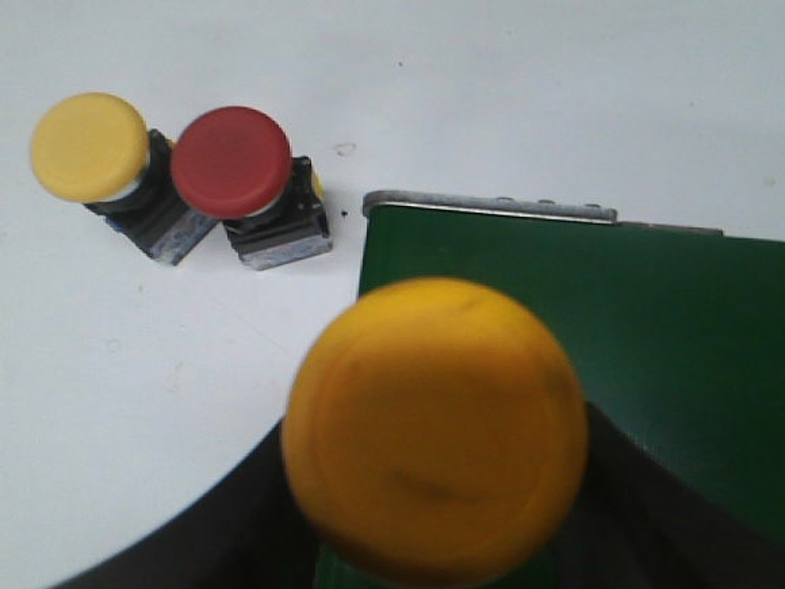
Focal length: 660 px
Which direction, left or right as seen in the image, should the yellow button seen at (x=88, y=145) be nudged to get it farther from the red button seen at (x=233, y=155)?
Left

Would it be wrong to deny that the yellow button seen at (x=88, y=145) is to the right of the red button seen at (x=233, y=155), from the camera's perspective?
No

